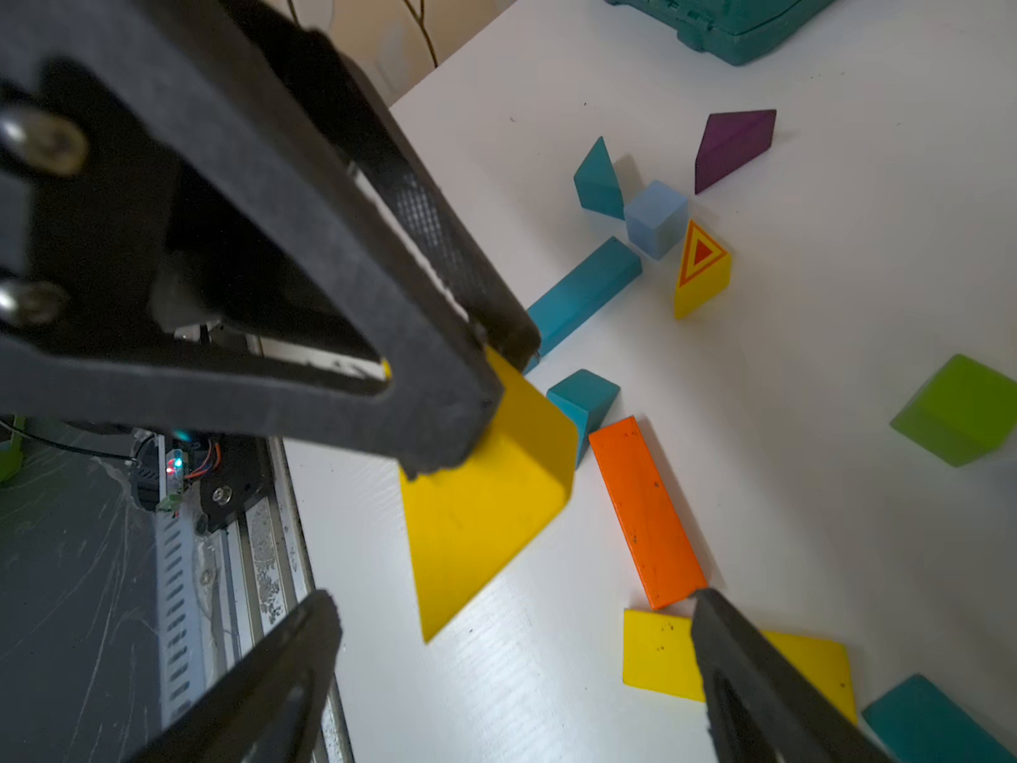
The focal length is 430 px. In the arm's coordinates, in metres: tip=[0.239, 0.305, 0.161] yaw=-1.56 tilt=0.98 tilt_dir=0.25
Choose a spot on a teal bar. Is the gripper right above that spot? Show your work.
Teal bar: pixel (583, 294)
Spot straight below the gripper: (507, 618)
Gap right in the image ≈ 0.005 m
Gap up in the image ≈ 0.180 m
Image right, in the arm's axes = (cos(yaw), sin(yaw)) = (cos(-1.56), sin(-1.56)) = (0.011, -1.000)
Image up, in the arm's axes = (-sin(yaw), cos(yaw)) = (1.000, 0.011)
Move = gap right × image right + gap up × image up = 0.005 × (0.011, -1.000) + 0.180 × (1.000, 0.011) = (0.180, -0.003) m
Target = tip + move = (0.239, 0.305) + (0.180, -0.003) = (0.419, 0.302) m
Length of the move = √(0.180² + (-0.003)²) = 0.180 m
Lined up (within 0.02 m)? 0.180 ≥ 0.02, so no
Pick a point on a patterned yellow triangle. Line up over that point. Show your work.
Patterned yellow triangle: pixel (700, 267)
Spot straight below the gripper: (507, 618)
Gap right in the image ≈ 0.076 m
Gap up in the image ≈ 0.171 m
Image right, in the arm's axes = (cos(yaw), sin(yaw)) = (cos(-1.56), sin(-1.56)) = (0.011, -1.000)
Image up, in the arm's axes = (-sin(yaw), cos(yaw)) = (1.000, 0.011)
Move = gap right × image right + gap up × image up = 0.076 × (0.011, -1.000) + 0.171 × (1.000, 0.011) = (0.172, -0.074) m
Target = tip + move = (0.239, 0.305) + (0.172, -0.074) = (0.411, 0.231) m
Length of the move = √(0.172² + (-0.074)²) = 0.187 m
Lined up before the move (within 0.02 m)? 0.187 ≥ 0.02, so no
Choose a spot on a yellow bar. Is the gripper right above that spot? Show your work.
Yellow bar: pixel (660, 653)
Spot straight below the gripper: (507, 618)
Gap right in the image ≈ 0.026 m
Gap up in the image ≈ -0.014 m
Image right, in the arm's axes = (cos(yaw), sin(yaw)) = (cos(-1.56), sin(-1.56)) = (0.011, -1.000)
Image up, in the arm's axes = (-sin(yaw), cos(yaw)) = (1.000, 0.011)
Move = gap right × image right + gap up × image up = 0.026 × (0.011, -1.000) + (-0.014) × (1.000, 0.011) = (-0.014, -0.026) m
Target = tip + move = (0.239, 0.305) + (-0.014, -0.026) = (0.225, 0.279) m
Length of the move = √((-0.014)² + (-0.026)²) = 0.030 m
Lined up (within 0.02 m)? 0.030 ≥ 0.02, so no
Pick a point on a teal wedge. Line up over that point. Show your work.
Teal wedge: pixel (599, 180)
Spot straight below the gripper: (507, 618)
Gap right in the image ≈ 0.025 m
Gap up in the image ≈ 0.258 m
Image right, in the arm's axes = (cos(yaw), sin(yaw)) = (cos(-1.56), sin(-1.56)) = (0.011, -1.000)
Image up, in the arm's axes = (-sin(yaw), cos(yaw)) = (1.000, 0.011)
Move = gap right × image right + gap up × image up = 0.025 × (0.011, -1.000) + 0.258 × (1.000, 0.011) = (0.258, -0.022) m
Target = tip + move = (0.239, 0.305) + (0.258, -0.022) = (0.497, 0.283) m
Length of the move = √(0.258² + (-0.022)²) = 0.259 m
Lined up before the move (within 0.02 m)? 0.259 ≥ 0.02, so no
